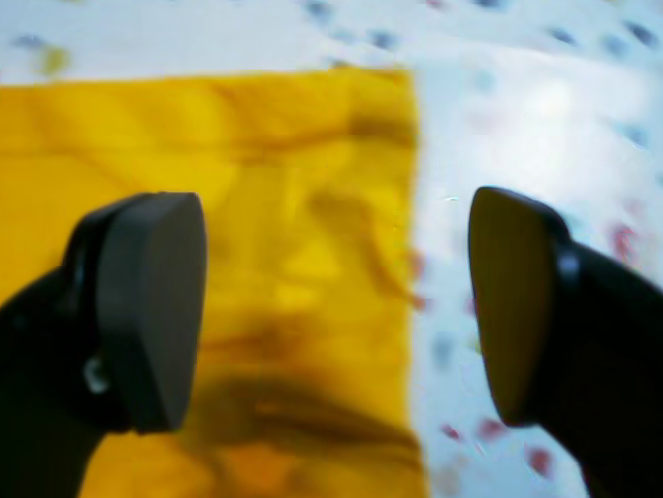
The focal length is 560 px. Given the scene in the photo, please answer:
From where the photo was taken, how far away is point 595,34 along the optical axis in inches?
7.60

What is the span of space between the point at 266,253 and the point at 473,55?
0.096 meters

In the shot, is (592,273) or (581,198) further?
(581,198)

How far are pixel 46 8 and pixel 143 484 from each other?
15.0cm

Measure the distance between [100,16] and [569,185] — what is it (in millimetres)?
163

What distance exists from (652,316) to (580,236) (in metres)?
0.125

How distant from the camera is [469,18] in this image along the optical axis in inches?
7.43

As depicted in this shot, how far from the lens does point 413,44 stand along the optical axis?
18.6cm

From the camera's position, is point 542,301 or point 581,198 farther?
point 581,198

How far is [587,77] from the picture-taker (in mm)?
192

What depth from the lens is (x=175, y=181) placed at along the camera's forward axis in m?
0.174

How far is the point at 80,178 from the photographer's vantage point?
17.3 cm

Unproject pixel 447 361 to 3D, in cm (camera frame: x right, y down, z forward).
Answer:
(3.7, 3.6, 17.9)

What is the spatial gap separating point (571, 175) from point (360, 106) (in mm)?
75

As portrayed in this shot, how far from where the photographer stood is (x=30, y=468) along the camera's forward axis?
0.240 feet

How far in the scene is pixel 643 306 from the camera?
0.072 meters

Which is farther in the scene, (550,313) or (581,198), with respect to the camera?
(581,198)

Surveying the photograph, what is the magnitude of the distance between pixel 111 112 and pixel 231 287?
67mm

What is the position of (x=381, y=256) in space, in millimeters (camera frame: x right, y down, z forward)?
(16, 2, 179)

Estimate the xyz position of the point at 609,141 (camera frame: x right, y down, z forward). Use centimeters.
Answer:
(9.5, -3.7, 19.1)

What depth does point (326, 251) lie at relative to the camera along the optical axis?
0.580 ft
